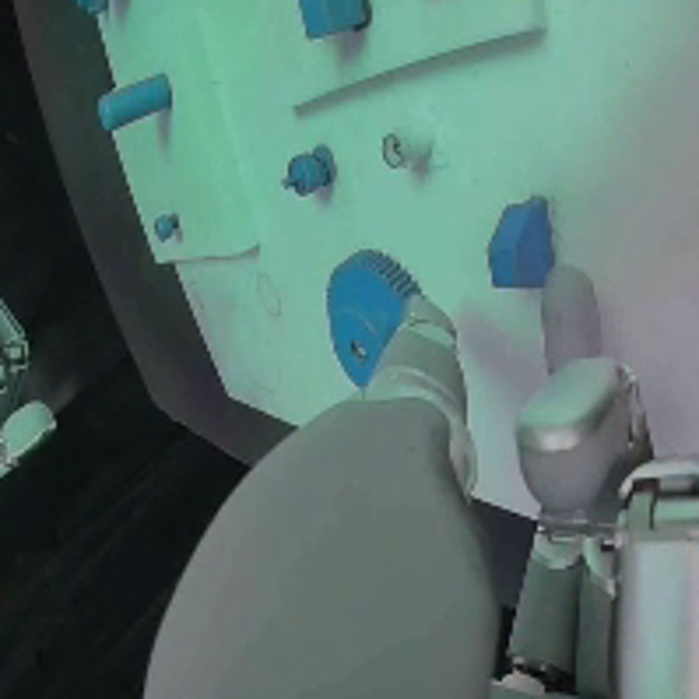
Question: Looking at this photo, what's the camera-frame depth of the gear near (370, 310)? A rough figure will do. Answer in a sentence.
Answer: Its depth is about 20 cm.

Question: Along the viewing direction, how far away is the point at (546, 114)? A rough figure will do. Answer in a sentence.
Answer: That's 12 cm.

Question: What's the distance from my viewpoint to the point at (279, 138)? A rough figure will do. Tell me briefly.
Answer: Roughly 22 cm from the viewpoint.

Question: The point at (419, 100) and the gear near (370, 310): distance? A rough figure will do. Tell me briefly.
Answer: Somewhere around 7 cm.

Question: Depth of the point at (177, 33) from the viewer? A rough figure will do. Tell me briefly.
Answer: Roughly 23 cm from the viewpoint.

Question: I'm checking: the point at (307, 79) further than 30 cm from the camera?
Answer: no

